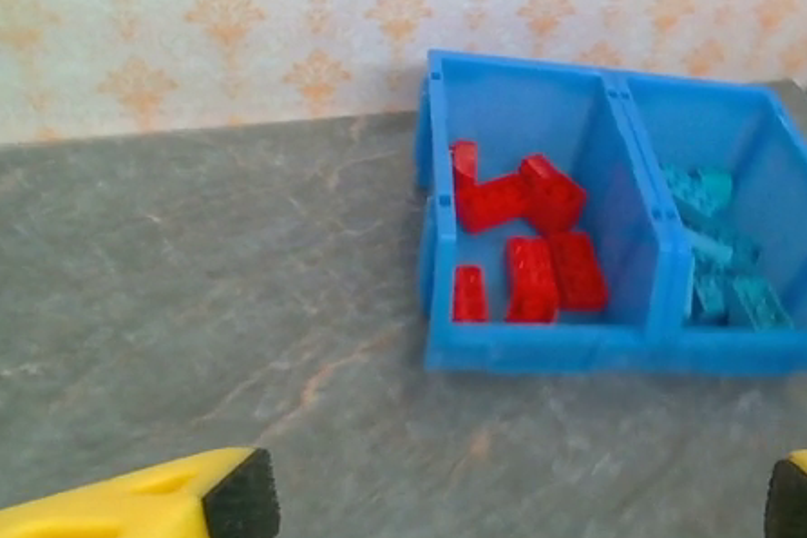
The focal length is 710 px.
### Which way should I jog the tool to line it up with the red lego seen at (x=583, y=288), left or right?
right

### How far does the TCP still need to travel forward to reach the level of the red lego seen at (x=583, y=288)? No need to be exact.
15 inches

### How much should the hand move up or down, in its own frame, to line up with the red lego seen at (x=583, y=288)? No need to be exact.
8 inches down

